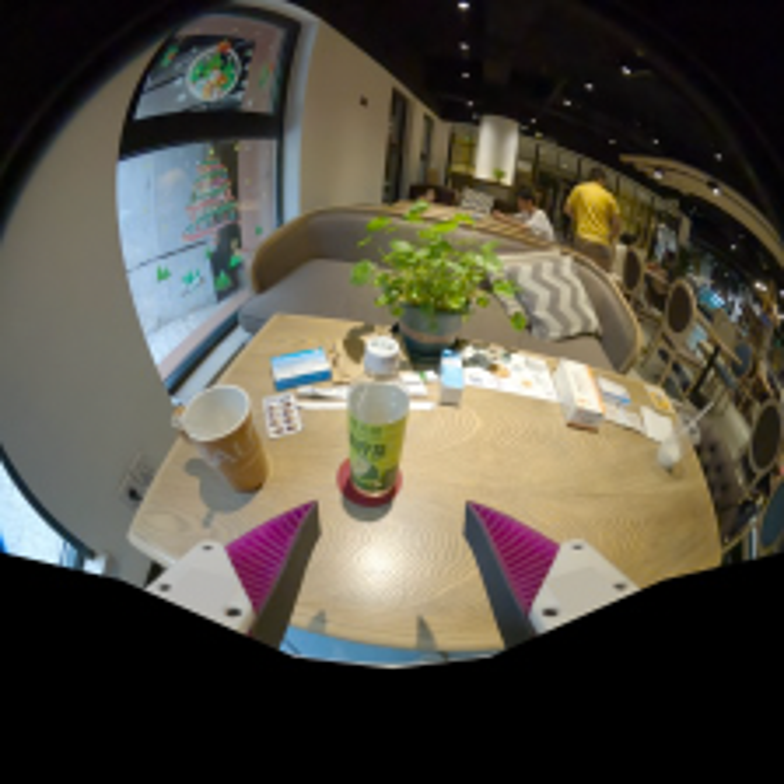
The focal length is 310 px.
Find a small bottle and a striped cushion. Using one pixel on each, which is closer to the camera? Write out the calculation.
Small bottle: pixel (376, 407), depth ≈ 27.2 cm
Striped cushion: pixel (558, 306), depth ≈ 119.6 cm
Compare the depths: 27.2 < 119.6
Closer to the camera: small bottle
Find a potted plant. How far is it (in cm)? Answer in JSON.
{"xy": [435, 285], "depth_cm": 51.0}
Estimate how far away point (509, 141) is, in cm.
341.8
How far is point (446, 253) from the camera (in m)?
0.487
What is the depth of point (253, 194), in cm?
122.9
